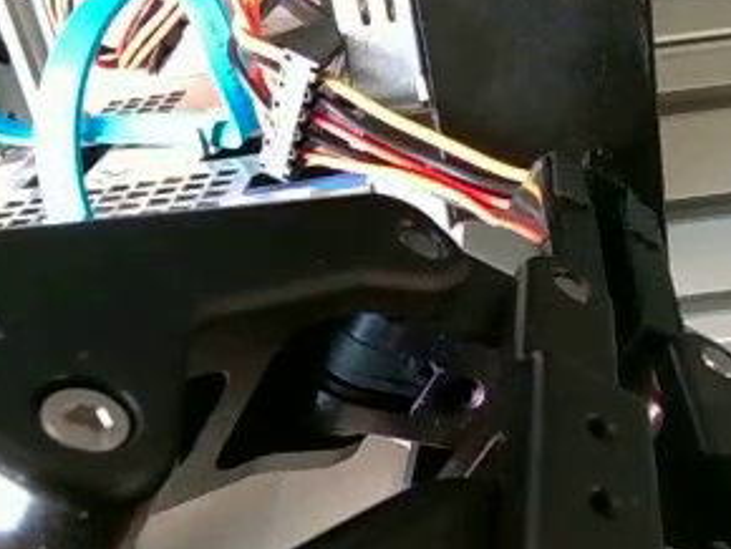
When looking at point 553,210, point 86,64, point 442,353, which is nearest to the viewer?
point 442,353

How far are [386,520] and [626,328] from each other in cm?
6.6

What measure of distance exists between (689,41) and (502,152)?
19.0cm

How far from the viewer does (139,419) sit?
78mm

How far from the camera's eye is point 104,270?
9.0 cm

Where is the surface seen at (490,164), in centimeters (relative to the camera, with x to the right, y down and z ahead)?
(2.0, -1.7, 15.7)

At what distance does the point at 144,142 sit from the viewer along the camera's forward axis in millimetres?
250

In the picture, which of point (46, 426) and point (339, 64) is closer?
point (46, 426)

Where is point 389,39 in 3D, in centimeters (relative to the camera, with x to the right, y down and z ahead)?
(0.4, -3.7, 15.8)

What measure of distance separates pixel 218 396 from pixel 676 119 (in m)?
0.270

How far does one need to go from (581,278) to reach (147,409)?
0.064 m

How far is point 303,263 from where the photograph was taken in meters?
0.103

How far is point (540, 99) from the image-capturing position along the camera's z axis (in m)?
0.155

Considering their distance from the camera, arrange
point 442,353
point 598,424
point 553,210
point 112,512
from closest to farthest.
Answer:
1. point 112,512
2. point 598,424
3. point 442,353
4. point 553,210

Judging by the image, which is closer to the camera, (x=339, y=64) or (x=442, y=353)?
(x=442, y=353)

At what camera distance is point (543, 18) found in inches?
5.88

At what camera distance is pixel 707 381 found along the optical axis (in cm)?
12.2

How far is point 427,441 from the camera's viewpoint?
115 millimetres

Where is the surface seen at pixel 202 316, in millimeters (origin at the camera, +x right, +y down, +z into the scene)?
(-14, 4, 91)

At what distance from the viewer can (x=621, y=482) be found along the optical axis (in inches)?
3.39

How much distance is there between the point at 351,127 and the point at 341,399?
0.061m

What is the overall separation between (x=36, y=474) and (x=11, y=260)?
0.023 m
